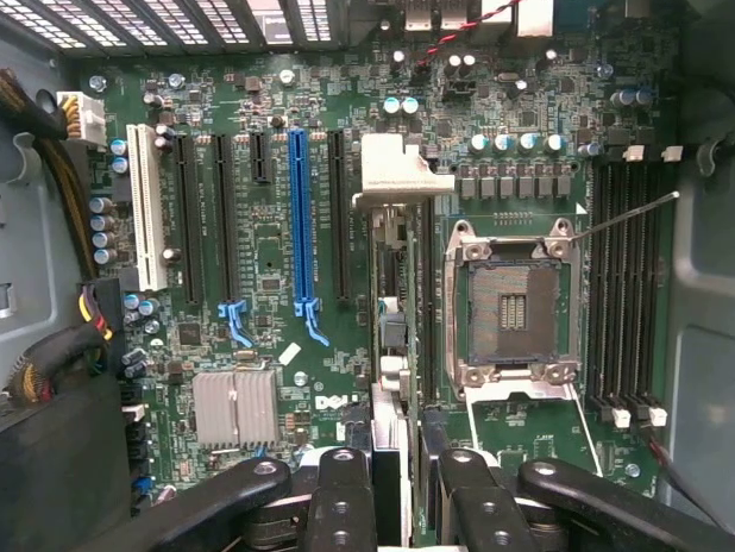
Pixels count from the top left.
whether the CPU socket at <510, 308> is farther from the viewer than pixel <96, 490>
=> Yes.
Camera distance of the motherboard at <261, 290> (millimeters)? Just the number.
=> 261
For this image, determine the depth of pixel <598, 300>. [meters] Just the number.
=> 0.261
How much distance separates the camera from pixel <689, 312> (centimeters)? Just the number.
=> 25.2
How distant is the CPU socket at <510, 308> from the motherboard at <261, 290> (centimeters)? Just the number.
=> 14.0
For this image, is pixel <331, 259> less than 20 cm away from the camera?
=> No.
